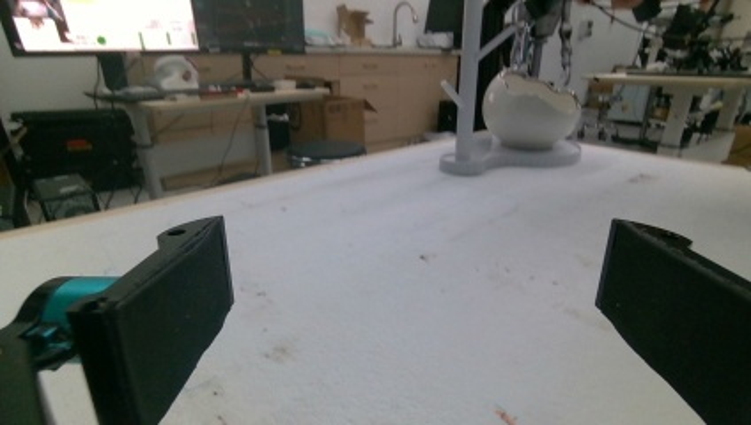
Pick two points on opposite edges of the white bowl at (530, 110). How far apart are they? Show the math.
Physical size ~ 12.4 cm
Edges: (484, 100), (572, 129)
Size in the image = sqrt((572 - 484)**2 + (129 - 100)**2) = 93 px
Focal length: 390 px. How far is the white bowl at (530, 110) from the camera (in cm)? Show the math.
Distance from the camera = focal length * physical size / size in the image = 390 * 12.4 / 93 = 52.0 cm
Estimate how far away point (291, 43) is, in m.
1.852
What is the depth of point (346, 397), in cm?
15.8
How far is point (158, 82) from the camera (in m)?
1.589
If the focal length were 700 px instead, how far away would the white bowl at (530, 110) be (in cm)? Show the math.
Distance from the camera = focal length * physical size / size in the image = 700 * 12.4 / 93 = 93.3 cm
